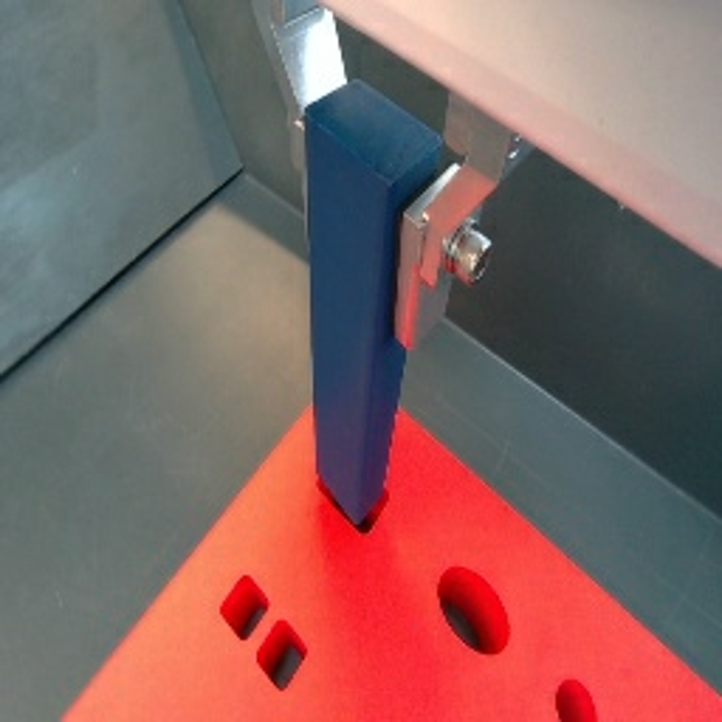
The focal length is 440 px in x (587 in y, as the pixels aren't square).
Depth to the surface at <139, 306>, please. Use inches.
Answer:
About 14.2 inches.
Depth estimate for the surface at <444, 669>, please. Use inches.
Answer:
About 8.0 inches.
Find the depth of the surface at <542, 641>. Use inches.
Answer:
About 8.3 inches.
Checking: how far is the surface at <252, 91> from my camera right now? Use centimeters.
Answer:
About 39.9 centimeters.
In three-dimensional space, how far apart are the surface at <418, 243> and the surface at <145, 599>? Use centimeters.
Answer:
About 24.1 centimeters.
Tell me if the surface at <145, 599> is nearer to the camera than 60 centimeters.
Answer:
Yes.
